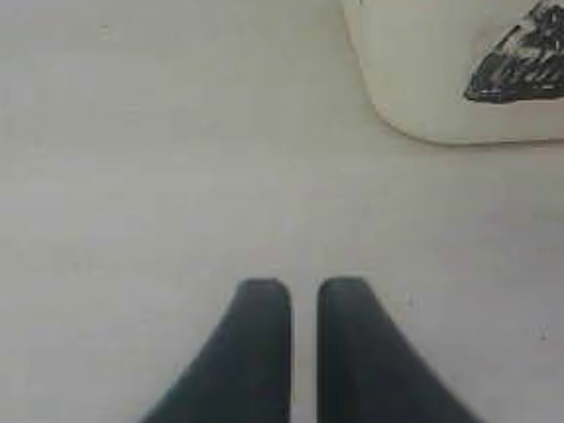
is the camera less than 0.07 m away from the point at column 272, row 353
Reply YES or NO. NO
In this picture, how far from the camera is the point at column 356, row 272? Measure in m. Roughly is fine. 0.42 m
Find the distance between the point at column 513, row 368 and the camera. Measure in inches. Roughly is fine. 15 in
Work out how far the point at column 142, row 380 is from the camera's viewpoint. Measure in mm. 378 mm
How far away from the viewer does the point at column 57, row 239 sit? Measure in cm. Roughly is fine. 45 cm
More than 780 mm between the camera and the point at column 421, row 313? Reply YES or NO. NO
